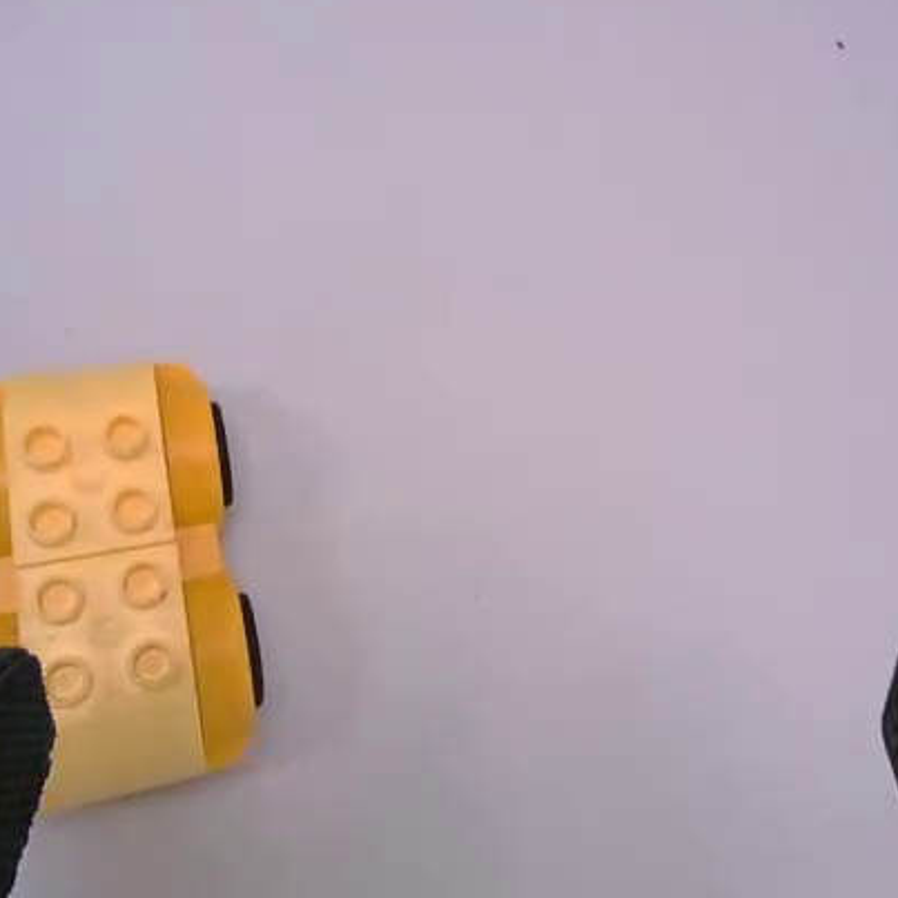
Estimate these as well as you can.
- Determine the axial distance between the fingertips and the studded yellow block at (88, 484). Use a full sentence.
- The approach depth from the fingertips to the studded yellow block at (88, 484) is about 8.4 centimetres.
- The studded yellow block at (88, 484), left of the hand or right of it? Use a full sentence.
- In this image, the studded yellow block at (88, 484) sits on the gripper's left.
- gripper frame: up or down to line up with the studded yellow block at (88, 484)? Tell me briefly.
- The gripper should go down.
